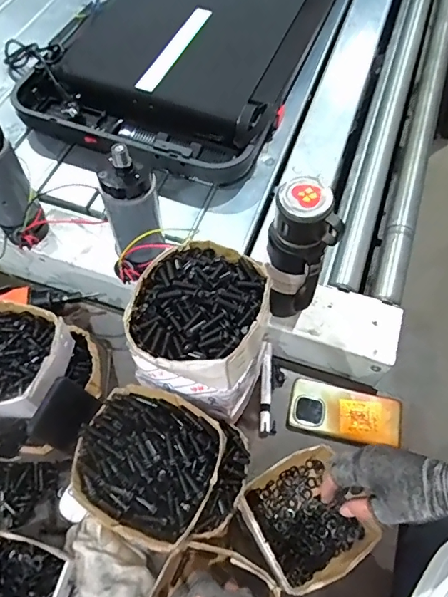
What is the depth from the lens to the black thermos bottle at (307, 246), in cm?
59.4
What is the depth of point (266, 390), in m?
0.69
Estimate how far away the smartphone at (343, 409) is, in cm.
67.9
